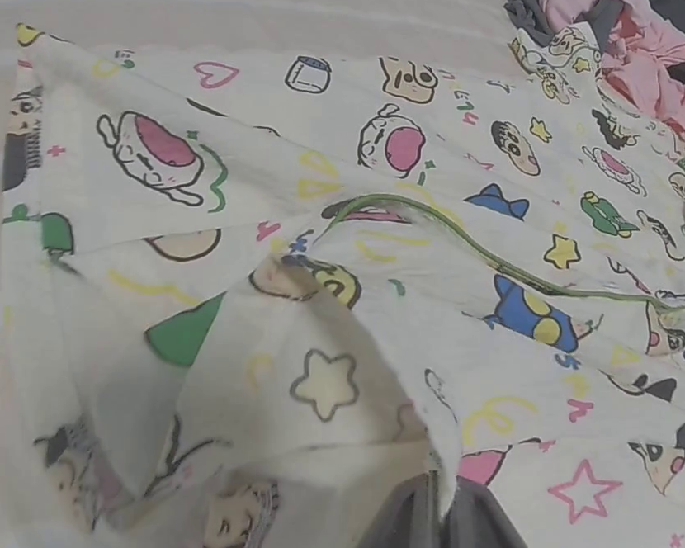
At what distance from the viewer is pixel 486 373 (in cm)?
13.5

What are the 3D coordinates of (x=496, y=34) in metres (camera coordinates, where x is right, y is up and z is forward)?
(0.152, 0.254, 0.392)

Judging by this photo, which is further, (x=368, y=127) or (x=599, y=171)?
(x=599, y=171)

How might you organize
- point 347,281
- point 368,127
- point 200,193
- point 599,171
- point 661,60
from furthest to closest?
point 661,60 > point 599,171 > point 368,127 > point 200,193 > point 347,281

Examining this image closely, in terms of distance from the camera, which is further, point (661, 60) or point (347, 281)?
point (661, 60)

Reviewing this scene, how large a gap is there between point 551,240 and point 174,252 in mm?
175

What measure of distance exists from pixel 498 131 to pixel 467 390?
198 mm

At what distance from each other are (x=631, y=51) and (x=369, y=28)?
388mm

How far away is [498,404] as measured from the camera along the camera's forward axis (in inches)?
5.21

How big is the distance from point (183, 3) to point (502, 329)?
0.945 ft

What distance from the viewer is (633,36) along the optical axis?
0.437 meters

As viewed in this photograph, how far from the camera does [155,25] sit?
0.240m

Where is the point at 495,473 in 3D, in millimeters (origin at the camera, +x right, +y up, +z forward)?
(48, -67, 128)

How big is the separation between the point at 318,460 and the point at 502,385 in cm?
6.6

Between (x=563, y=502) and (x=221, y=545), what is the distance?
0.372ft

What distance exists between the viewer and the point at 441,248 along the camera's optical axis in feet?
0.508

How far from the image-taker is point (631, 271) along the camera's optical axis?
222 mm

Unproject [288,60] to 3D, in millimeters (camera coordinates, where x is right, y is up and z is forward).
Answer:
(-35, 123, 238)

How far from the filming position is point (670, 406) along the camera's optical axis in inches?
5.75

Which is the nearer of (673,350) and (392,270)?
(392,270)

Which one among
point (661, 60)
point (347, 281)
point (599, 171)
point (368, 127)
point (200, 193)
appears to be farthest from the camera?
point (661, 60)

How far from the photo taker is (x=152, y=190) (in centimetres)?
17.1

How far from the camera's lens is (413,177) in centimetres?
21.7
